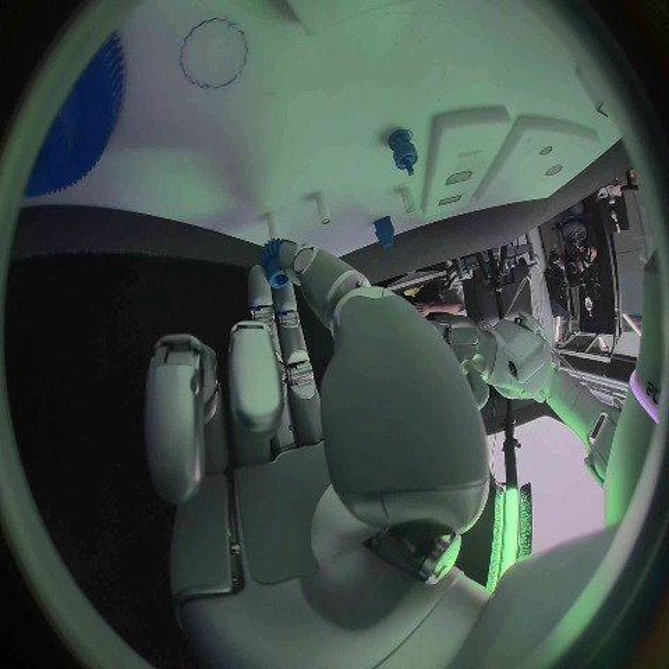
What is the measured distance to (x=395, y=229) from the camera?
223mm

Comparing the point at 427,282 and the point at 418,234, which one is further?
the point at 427,282

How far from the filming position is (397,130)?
0.265 ft

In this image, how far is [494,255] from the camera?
581 millimetres

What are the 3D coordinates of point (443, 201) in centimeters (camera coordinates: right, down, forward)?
(11.5, -10.7, 15.0)

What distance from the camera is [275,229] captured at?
130 millimetres

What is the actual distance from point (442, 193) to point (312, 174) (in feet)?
0.393

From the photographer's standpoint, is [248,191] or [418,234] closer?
[248,191]

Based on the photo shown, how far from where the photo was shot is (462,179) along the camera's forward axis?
11.4 centimetres

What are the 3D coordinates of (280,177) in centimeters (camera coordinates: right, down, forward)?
(-3.0, -7.9, 10.0)

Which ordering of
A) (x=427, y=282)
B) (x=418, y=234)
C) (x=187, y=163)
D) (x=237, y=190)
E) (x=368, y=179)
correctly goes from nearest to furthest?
(x=187, y=163) → (x=237, y=190) → (x=368, y=179) → (x=418, y=234) → (x=427, y=282)

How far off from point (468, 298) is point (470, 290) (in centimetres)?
5.3

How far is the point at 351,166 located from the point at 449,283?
1.473 metres

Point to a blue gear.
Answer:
(84, 113)

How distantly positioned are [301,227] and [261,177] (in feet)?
0.254

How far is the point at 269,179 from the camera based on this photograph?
0.321ft

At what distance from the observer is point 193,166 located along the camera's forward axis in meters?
0.065

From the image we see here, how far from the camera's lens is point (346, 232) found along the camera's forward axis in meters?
0.205
